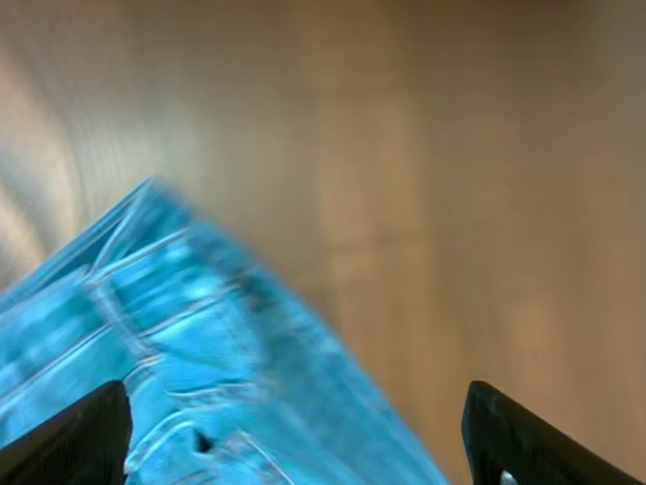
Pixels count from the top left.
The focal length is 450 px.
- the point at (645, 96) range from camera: 484 millimetres
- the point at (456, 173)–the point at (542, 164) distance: 114 millimetres
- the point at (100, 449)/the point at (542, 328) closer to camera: the point at (100, 449)
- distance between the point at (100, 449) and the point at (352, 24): 372 millimetres
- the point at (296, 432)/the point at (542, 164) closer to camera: the point at (296, 432)
